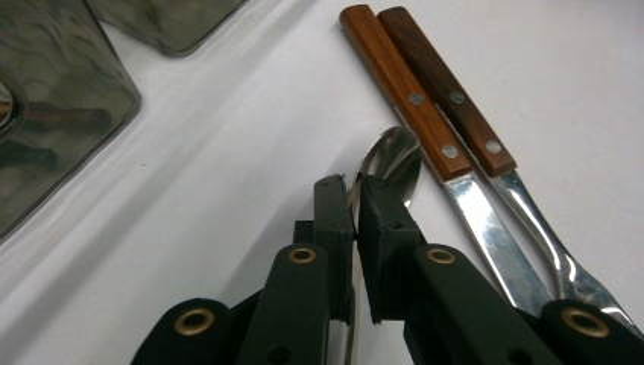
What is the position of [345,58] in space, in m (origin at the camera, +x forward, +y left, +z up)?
(0.160, -0.011, 0.060)

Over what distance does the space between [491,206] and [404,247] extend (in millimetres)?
70

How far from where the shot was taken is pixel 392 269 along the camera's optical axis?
7.5 cm

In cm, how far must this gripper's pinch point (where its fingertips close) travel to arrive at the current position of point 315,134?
4.0

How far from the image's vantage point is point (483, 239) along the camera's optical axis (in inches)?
4.80

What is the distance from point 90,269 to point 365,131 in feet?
0.373

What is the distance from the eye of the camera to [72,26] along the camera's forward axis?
0.315ft

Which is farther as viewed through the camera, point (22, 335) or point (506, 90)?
point (506, 90)

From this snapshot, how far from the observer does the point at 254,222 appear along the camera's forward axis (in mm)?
121

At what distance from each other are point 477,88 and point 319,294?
141 mm

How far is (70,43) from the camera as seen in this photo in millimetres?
98

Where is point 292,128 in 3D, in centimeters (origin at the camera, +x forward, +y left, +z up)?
(14.0, 1.3, 2.3)

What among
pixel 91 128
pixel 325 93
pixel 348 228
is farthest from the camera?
pixel 325 93

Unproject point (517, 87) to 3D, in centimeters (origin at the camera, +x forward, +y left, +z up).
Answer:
(16.1, -9.6, 4.7)

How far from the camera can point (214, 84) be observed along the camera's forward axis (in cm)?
14.7

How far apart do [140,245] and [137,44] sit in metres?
0.097

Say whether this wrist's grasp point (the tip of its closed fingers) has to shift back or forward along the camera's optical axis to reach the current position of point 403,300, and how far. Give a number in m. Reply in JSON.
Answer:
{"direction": "back", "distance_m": 0.039}

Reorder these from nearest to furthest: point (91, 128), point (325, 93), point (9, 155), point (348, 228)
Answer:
point (348, 228) → point (9, 155) → point (91, 128) → point (325, 93)

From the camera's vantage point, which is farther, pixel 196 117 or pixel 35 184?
pixel 196 117

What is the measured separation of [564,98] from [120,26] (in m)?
0.213

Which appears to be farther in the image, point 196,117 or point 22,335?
point 196,117

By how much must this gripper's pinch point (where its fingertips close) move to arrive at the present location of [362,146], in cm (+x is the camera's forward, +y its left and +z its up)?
(2.5, -0.7, 2.3)

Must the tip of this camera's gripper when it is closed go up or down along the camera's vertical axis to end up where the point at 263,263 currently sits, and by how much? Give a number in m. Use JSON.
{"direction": "down", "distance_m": 0.021}

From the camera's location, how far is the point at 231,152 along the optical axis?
13.2 centimetres

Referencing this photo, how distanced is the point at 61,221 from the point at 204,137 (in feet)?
0.189

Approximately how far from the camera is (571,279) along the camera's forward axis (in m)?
0.119

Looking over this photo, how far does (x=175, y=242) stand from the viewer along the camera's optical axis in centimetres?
11.5
